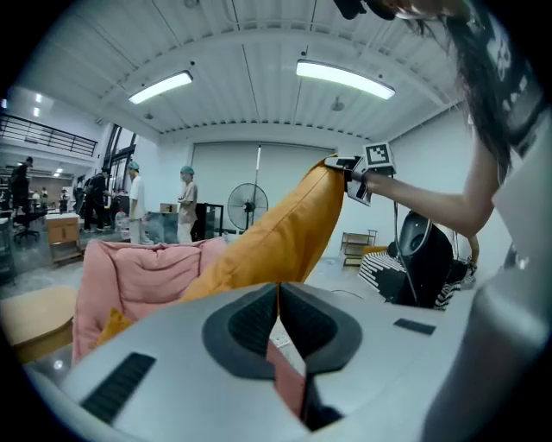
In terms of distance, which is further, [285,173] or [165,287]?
[285,173]

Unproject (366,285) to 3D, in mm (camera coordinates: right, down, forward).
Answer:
(1411, 1019, 1661)

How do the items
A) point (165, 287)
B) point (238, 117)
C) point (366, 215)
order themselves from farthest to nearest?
point (366, 215) > point (238, 117) > point (165, 287)

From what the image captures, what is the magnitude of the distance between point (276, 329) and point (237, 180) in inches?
109.24

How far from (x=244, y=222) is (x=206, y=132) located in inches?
93.99

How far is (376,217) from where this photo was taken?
8.456 feet

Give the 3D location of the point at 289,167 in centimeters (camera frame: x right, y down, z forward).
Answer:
(28.9, -117.0, 278.0)

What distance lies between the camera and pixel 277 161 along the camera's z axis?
9.107 ft

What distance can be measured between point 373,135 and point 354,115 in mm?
891

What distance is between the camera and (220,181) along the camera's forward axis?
110.78 inches

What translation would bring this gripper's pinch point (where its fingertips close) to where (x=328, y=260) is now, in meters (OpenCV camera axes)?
(0.955, 0.696, 2.159)

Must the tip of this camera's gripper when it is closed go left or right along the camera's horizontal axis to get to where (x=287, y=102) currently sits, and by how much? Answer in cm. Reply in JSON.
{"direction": "right", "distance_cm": 18.4}

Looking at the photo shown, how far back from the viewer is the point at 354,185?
12.12 inches

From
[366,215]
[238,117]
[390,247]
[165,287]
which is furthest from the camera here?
[366,215]

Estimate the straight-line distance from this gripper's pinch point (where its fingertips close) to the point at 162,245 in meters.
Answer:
0.624

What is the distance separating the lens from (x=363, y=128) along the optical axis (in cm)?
208.3

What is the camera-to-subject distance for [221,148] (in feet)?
9.065

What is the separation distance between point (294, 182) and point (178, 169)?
2.783 m

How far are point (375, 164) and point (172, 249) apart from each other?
2.539 feet

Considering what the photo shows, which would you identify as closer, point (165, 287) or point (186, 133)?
point (165, 287)

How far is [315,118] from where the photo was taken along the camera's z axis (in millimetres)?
2142

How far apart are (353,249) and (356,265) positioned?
336 mm

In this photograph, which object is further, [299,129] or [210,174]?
[210,174]

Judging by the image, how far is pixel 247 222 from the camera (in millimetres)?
2189

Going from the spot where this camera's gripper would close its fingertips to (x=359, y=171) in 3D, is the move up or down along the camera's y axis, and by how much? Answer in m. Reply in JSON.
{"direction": "up", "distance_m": 0.174}

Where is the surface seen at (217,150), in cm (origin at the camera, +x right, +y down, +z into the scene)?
(-141.7, -168.2, 276.8)

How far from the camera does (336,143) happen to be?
250.0 centimetres
